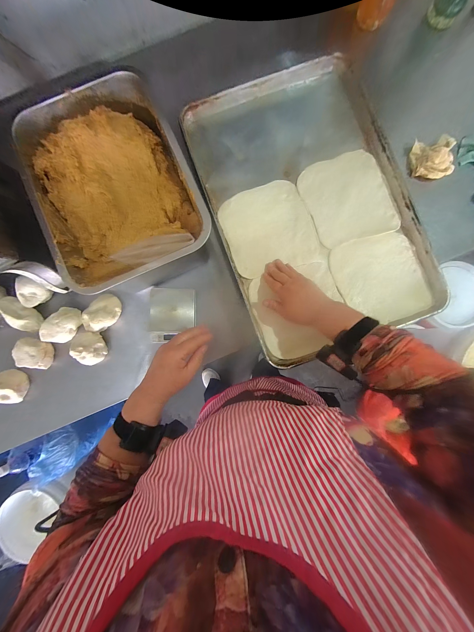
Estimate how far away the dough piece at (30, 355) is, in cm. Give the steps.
Edges: (11, 353), (54, 353)
Physical size ≈ 9.5 cm
Apparent size = 54 - 11 = 43 px
Focal length ≈ 210 px
Distance from the camera = focal length · physical size / apparent size = 210 · 9.5 / 43 = 46.4 cm
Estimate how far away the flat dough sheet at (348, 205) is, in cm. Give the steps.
Edges: (330, 159), (362, 237)
Physical size ≈ 18.6 cm
Apparent size = √((362 - 330)² + (237 - 159)²) = 84 px
Distance from the camera = focal length · physical size / apparent size = 210 · 18.6 / 84 = 46.5 cm
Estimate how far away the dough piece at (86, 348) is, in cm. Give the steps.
Edges: (69, 348), (108, 348)
Physical size ≈ 8.6 cm
Apparent size = 108 - 69 = 39 px
Distance from the camera = focal length · physical size / apparent size = 210 · 8.6 / 39 = 46.3 cm
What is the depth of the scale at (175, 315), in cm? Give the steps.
Edges: (161, 287), (161, 343)
Physical size ≈ 12.8 cm
Apparent size = 343 - 287 = 56 px
Distance from the camera = focal length · physical size / apparent size = 210 · 12.8 / 56 = 48.0 cm
